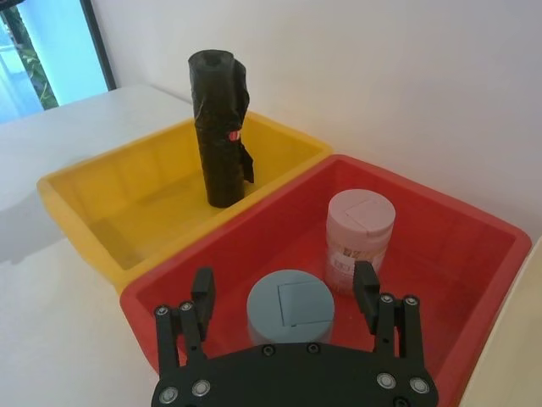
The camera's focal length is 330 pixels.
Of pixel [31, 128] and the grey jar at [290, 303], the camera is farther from pixel [31, 128].
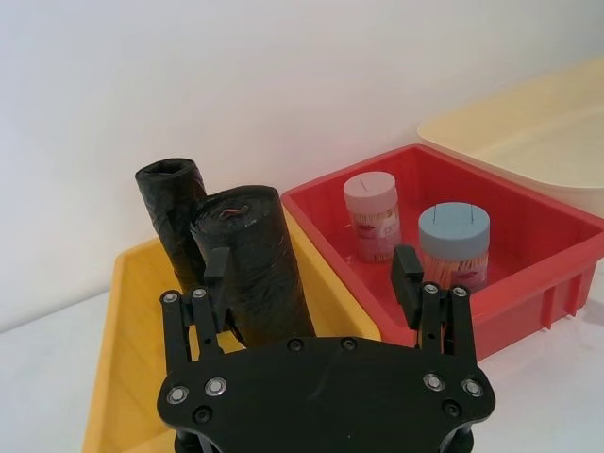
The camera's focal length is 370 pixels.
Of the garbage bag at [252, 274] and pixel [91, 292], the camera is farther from pixel [91, 292].
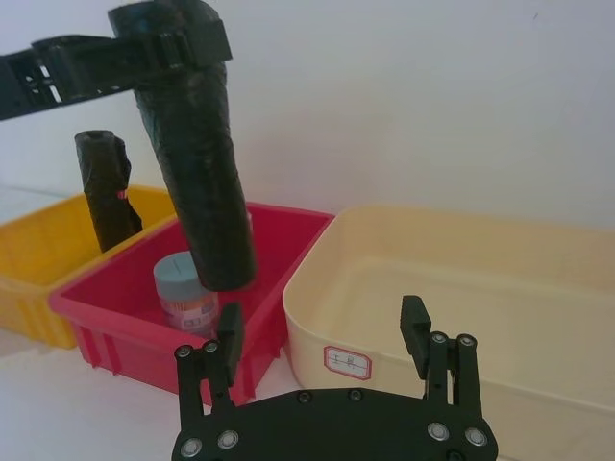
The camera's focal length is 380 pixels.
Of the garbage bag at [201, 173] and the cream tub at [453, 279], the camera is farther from the cream tub.
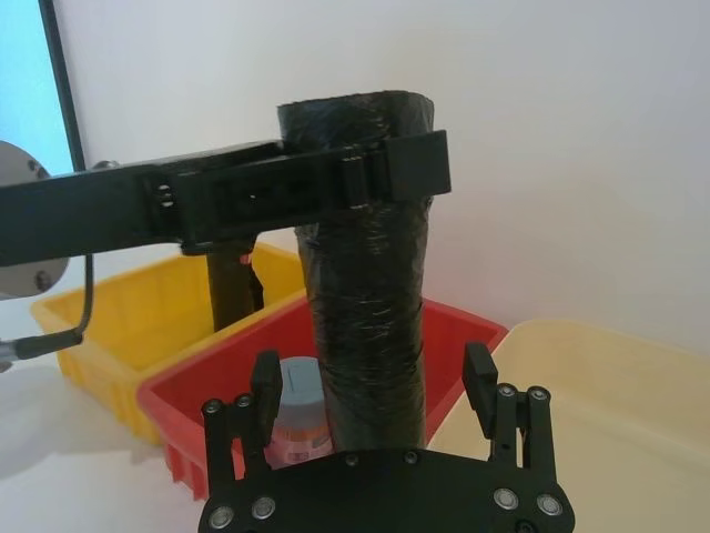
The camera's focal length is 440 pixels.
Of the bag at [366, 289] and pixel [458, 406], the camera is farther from pixel [458, 406].
